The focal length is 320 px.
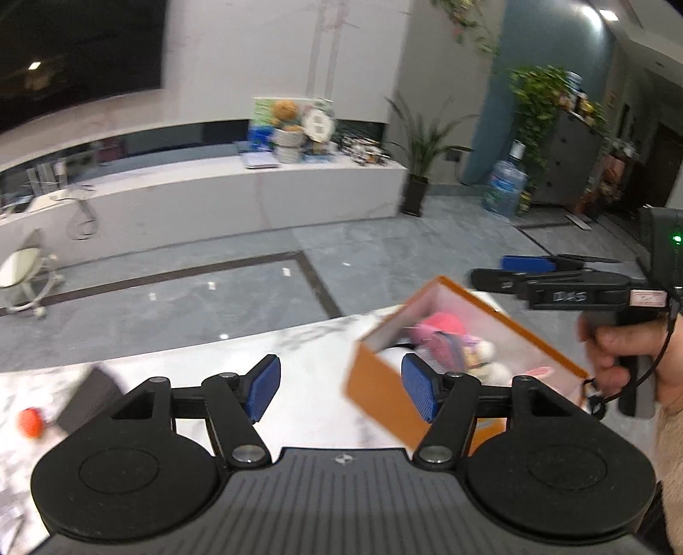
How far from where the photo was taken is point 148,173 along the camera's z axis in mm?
1162

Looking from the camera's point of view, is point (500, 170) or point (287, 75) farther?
point (500, 170)

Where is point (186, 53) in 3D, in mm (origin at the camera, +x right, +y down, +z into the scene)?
(-692, -1007, 993)

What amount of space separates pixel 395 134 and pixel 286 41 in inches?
32.13

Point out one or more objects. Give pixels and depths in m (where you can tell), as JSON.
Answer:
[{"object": "orange ball", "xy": [31, 423]}, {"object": "white marble table", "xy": [307, 384], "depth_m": 0.401}, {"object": "dark box", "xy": [86, 397], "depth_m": 0.235}, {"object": "orange box", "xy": [384, 393], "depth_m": 0.346}]

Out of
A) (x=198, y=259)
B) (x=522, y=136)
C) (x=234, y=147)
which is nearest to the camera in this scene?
(x=198, y=259)

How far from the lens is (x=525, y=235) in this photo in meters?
1.969

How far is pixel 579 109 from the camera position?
174.7cm

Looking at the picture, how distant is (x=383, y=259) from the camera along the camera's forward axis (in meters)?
1.397

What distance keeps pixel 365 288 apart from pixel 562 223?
2316mm

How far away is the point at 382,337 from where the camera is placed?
1.271 feet

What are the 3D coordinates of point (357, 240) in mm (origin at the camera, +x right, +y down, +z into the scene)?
(57, -204, 1482)

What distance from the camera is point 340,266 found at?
1309 millimetres

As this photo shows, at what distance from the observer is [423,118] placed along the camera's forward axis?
5.427ft

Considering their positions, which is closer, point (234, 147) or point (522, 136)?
point (234, 147)

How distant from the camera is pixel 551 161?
1881 mm

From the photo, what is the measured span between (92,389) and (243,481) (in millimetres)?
321

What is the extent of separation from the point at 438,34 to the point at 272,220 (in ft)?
4.524
